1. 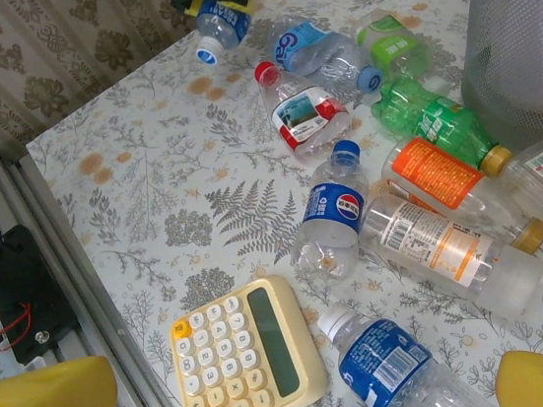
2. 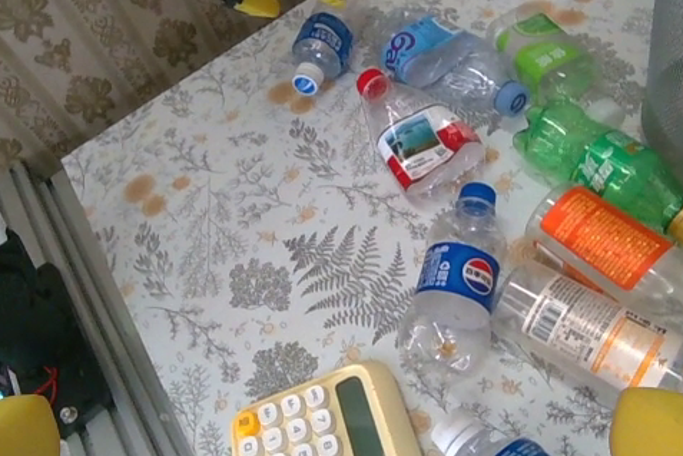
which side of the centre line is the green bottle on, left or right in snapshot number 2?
Right.
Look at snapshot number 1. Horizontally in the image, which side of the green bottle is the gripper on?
Left.
